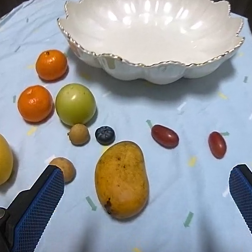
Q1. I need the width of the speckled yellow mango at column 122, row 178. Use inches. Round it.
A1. 2 in

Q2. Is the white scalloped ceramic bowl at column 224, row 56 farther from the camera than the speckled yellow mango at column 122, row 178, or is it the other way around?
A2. the white scalloped ceramic bowl

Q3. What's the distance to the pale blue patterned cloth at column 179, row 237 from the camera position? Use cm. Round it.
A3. 18 cm

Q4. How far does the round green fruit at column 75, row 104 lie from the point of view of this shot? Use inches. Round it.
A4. 9 in

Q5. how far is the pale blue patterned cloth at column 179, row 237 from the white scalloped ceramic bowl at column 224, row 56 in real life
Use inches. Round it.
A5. 8 in

